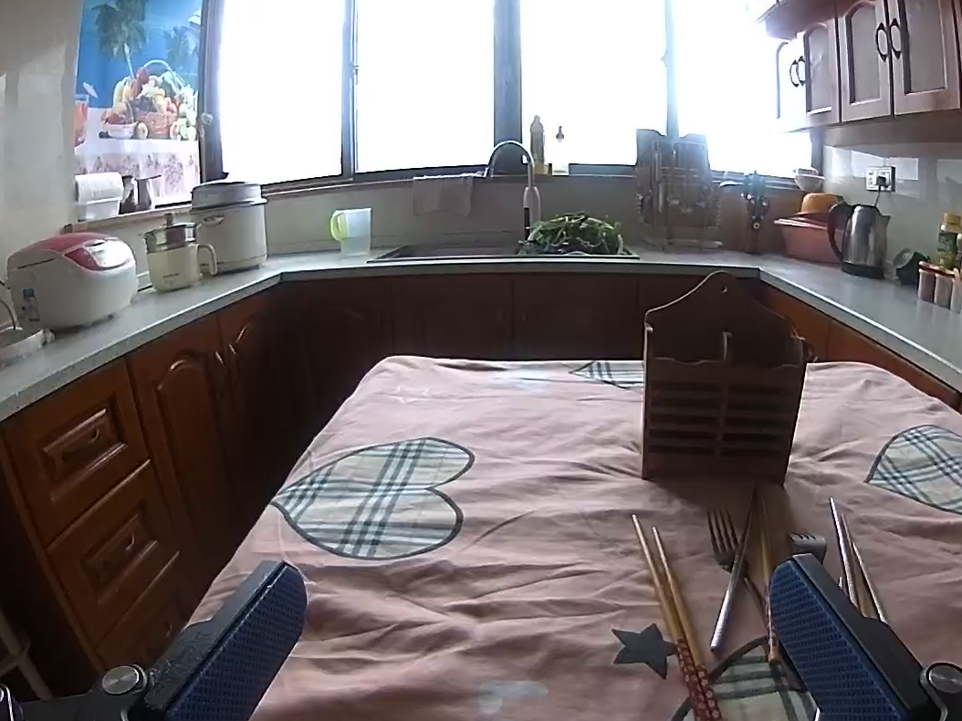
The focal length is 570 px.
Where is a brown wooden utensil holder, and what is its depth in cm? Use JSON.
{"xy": [719, 400], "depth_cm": 47.6}
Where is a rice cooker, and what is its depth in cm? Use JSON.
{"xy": [72, 278], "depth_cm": 89.0}
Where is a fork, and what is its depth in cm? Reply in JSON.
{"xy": [725, 545], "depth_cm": 40.6}
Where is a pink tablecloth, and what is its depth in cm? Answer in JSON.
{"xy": [472, 622], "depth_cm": 33.0}
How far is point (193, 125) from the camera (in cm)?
190.6
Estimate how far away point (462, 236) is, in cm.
200.8
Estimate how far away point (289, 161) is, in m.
2.122
